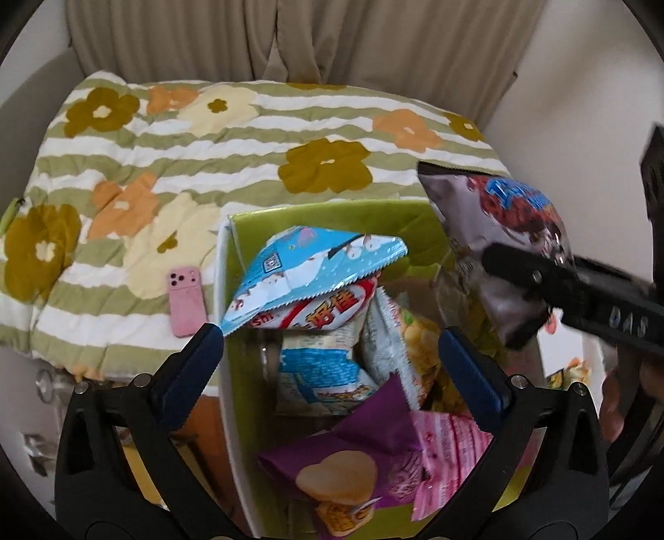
true distance the pink phone @ (186, 300) to the lime-green box @ (332, 216) ... 14.3 in
the green-and-white striped quilt @ (233, 137) / the point at (145, 307) distance ... 20.4 in
camera range to the pink phone @ (186, 300) ... 16.4 in
the green-and-white striped quilt @ (233, 137) camera range ... 25.4 in
